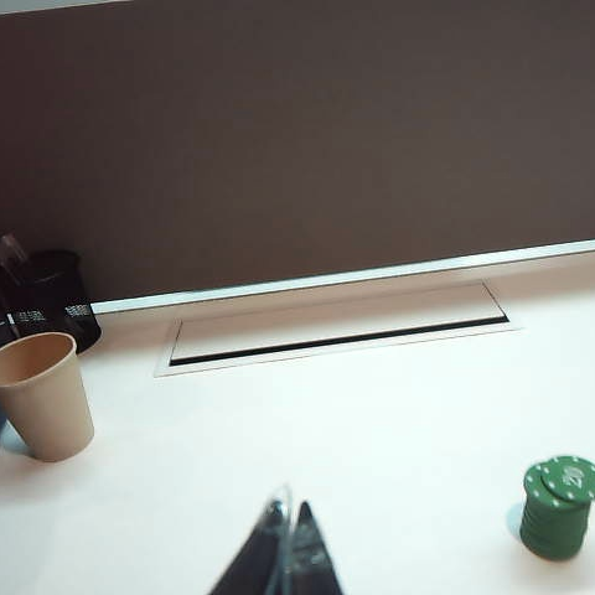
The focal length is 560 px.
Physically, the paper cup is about 4.4 inches in length.
